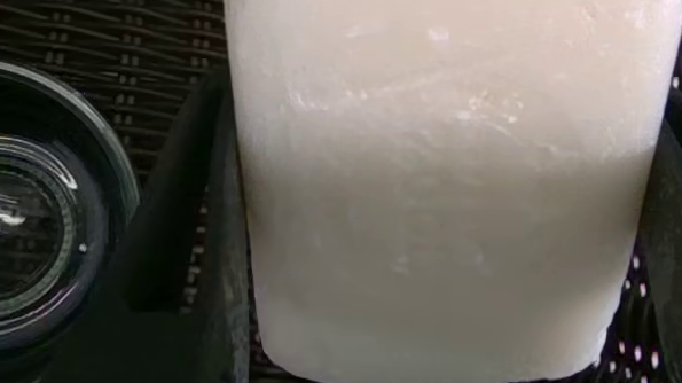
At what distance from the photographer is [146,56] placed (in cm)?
22.7

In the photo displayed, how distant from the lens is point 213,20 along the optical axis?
23.4cm

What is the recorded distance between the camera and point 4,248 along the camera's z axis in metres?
0.20

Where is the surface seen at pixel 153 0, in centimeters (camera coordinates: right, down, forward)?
(-5.8, -6.0, 22.8)

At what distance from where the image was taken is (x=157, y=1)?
0.751ft

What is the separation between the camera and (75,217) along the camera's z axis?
7.99 inches

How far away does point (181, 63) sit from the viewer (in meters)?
0.23

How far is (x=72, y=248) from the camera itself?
0.20 m

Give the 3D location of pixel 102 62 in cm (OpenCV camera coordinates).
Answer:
(-7.2, -3.9, 22.3)

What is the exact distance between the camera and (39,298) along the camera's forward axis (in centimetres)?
19.8

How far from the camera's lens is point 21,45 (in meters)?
0.22
